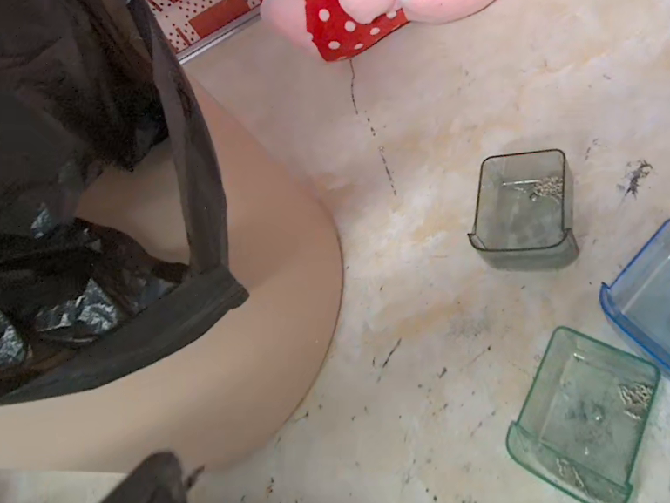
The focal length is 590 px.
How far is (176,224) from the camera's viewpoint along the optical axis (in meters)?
0.229

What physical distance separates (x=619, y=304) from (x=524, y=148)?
0.112 meters

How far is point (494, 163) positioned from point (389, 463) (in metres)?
0.165

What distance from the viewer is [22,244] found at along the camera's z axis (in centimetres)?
21.3

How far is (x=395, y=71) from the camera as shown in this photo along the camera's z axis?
437 millimetres

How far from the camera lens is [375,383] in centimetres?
35.5

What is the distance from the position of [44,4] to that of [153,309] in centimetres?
9.8

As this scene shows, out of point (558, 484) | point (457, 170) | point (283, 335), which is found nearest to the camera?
point (558, 484)

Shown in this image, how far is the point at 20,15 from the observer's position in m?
0.187

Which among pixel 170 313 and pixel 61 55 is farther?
pixel 170 313

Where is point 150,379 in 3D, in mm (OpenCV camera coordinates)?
(-80, 51, 293)

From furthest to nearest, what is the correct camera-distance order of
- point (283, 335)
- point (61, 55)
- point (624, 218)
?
point (283, 335), point (624, 218), point (61, 55)

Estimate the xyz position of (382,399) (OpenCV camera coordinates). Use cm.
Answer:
(3.1, 7.7, 34.9)

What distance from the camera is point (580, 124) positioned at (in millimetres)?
339

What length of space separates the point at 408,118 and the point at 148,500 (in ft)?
1.140

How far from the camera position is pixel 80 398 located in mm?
279

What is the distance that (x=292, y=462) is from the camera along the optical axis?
367 millimetres

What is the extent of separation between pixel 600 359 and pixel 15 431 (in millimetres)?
266

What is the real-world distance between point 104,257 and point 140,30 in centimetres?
8.2

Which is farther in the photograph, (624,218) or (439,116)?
(439,116)

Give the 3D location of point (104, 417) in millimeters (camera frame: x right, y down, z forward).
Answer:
(-101, 67, 299)

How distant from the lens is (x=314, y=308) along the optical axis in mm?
362

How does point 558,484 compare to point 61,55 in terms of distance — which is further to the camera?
point 558,484
